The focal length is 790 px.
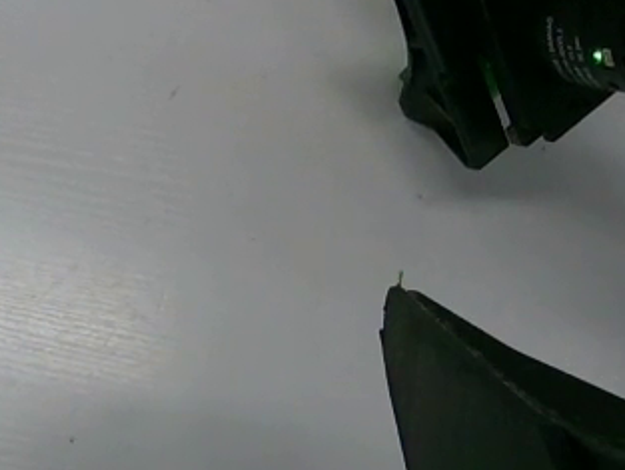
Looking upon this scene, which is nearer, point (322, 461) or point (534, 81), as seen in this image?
point (534, 81)

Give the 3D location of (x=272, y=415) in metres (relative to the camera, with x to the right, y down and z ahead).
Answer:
(-0.020, 0.088, 0.389)

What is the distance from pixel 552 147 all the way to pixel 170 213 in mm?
215

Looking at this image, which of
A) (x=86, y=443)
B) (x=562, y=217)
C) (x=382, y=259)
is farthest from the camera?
(x=562, y=217)

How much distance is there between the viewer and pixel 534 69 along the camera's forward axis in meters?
0.337

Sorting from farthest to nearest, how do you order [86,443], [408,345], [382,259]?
[382,259] → [86,443] → [408,345]

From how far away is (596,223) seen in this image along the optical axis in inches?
17.80

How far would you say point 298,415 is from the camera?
39.2 cm

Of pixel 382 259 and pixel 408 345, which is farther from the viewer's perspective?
pixel 382 259

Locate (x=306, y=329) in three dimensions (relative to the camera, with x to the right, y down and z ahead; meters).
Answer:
(-0.004, 0.047, 0.402)

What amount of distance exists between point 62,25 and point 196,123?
0.291ft

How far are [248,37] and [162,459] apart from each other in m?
0.224

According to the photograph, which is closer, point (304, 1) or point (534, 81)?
point (534, 81)

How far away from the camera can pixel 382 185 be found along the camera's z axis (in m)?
0.426

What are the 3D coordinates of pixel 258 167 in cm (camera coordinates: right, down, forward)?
(-2.9, -3.6, 41.1)

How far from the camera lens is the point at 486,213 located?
0.438 meters

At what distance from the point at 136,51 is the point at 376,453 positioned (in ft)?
0.787

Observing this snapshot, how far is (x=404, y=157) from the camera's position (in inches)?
17.01

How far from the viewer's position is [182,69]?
1.348 feet

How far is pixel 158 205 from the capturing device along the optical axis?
0.394 m

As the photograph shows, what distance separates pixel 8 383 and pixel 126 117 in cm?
14.6

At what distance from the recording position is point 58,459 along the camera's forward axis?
0.360 metres

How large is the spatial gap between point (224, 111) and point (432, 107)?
10.6cm
